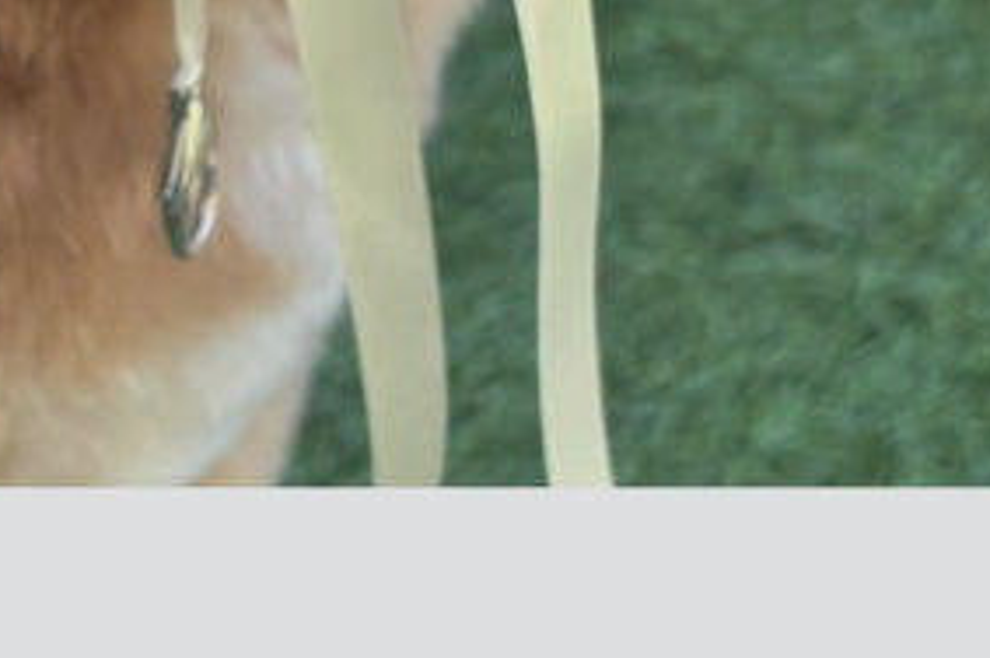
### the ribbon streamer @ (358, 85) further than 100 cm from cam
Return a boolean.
false

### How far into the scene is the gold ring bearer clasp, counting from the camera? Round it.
approximately 79 cm

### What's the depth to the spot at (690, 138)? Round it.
approximately 115 cm

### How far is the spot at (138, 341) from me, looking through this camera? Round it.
approximately 82 cm

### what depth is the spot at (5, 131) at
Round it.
approximately 81 cm

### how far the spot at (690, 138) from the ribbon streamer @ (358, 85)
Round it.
approximately 36 cm

